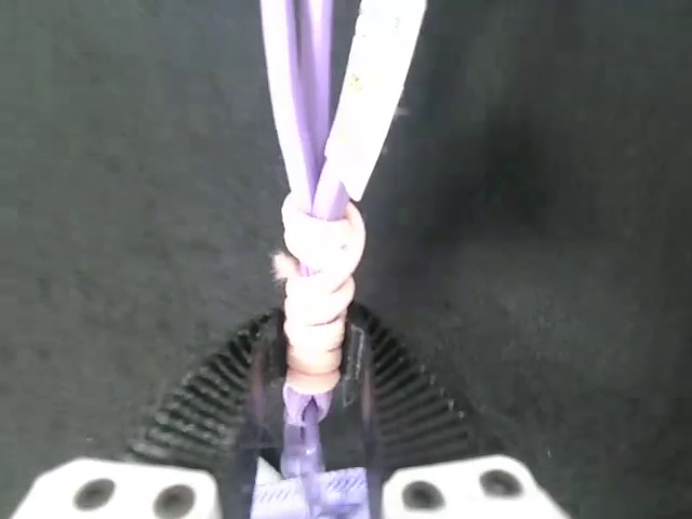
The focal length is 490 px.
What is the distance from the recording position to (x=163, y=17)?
0.141m

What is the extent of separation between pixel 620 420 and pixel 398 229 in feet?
0.307

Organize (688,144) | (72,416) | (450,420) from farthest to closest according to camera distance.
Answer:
(72,416) > (688,144) > (450,420)

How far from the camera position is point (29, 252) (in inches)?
6.67

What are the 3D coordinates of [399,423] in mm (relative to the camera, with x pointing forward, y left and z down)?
(93, -11, 32)

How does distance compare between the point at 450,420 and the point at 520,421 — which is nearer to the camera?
the point at 450,420

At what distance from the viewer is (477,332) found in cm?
15.5

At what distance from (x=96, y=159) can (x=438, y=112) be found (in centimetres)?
10.7

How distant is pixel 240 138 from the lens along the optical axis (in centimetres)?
14.8

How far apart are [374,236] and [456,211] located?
2.5 centimetres

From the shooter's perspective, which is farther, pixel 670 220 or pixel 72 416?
pixel 72 416

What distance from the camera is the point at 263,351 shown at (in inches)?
4.44

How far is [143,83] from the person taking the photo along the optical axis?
14.7 centimetres

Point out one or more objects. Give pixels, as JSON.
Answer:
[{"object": "purple pull cord", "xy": [306, 97]}]

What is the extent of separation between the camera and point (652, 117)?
0.128 meters

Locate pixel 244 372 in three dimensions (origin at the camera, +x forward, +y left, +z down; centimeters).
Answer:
(10.3, 2.0, 2.4)

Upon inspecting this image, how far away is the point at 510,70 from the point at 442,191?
0.119 feet

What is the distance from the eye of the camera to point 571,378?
155 millimetres
